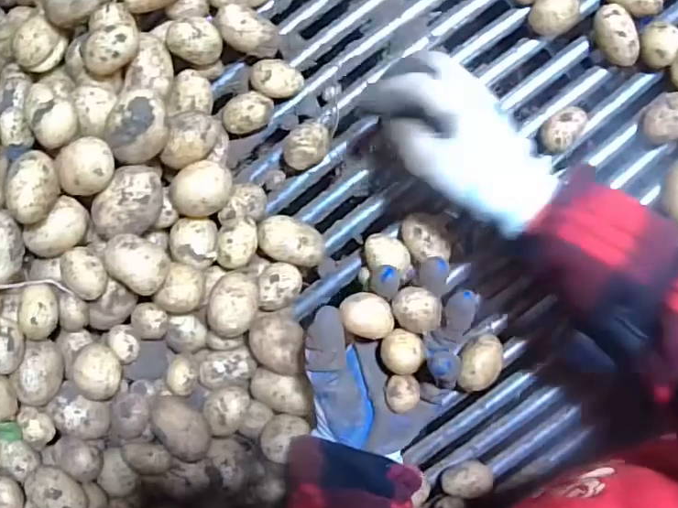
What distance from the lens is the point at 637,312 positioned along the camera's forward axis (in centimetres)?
33.7

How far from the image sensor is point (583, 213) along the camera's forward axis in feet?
1.15

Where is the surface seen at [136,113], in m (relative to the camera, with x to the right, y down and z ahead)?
(-0.156, -0.106, 0.403)

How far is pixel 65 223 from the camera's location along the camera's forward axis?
1.343 feet

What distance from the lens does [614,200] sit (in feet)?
1.16

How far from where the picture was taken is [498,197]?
370 millimetres

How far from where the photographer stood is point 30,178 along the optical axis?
0.37 meters

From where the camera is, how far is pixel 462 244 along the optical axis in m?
0.50

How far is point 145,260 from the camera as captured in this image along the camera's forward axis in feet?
1.37

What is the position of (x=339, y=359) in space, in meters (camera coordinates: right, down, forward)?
(0.000, 0.076, 0.398)

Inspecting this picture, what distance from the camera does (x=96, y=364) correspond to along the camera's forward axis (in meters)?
0.42

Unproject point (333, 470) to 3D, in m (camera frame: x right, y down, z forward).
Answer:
(-0.006, 0.163, 0.402)
